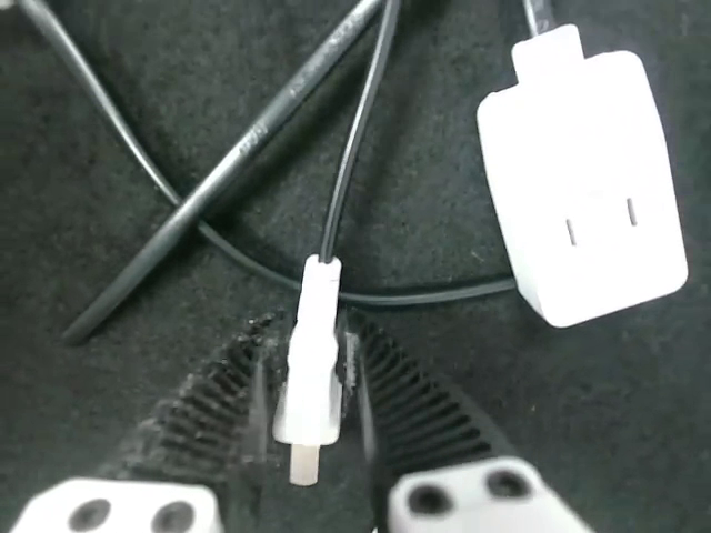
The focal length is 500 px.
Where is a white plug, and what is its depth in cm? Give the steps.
Position in the image: (573, 144)
Endpoints: (541, 36), (619, 309)
Apparent span = √((619 - 541)² + (309 - 36)²) = 284 px
True span ≈ 5.5 cm
Depth = focal length · true span / apparent span = 500 · 5.5 / 284 = 9.7 cm
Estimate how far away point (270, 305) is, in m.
0.121
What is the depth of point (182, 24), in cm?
10.3
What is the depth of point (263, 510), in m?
0.139
